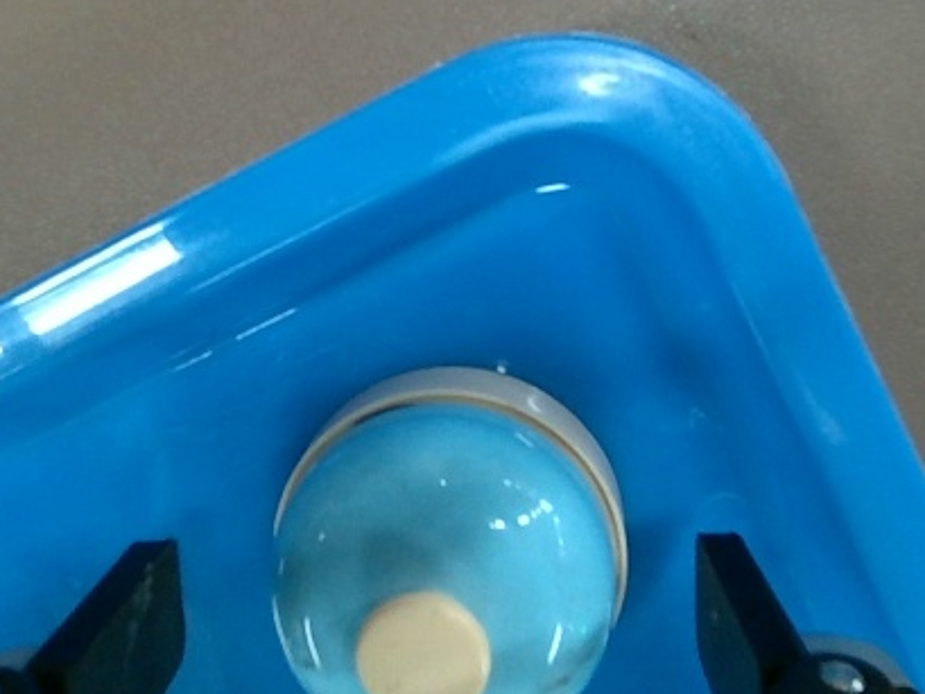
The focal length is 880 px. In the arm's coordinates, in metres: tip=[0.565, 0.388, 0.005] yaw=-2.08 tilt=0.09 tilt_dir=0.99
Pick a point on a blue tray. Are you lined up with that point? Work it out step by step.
Blue tray: at (559, 213)
Spot straight below the gripper: (438, 552)
Error right in the picture ≈ 0.023 m
Error up in the picture ≈ 0.063 m
Picture right, in the arm's axes = (cos(yaw), sin(yaw)) = (cos(-2.08), sin(-2.08)) = (-0.487, -0.873)
Picture up, in the arm's axes = (-sin(yaw), cos(yaw)) = (0.873, -0.487)
Move = error right × picture right + error up × picture up = 0.023 × (-0.487, -0.873) + 0.063 × (0.873, -0.487) = (0.044, -0.051) m
Target = tip + move = (0.565, 0.388) + (0.044, -0.051) = (0.609, 0.337) m
Distance to move = √(0.044² + (-0.051)²) = 0.067 m
Lined up (within 0.02 m)? 0.067 ≥ 0.02, so no
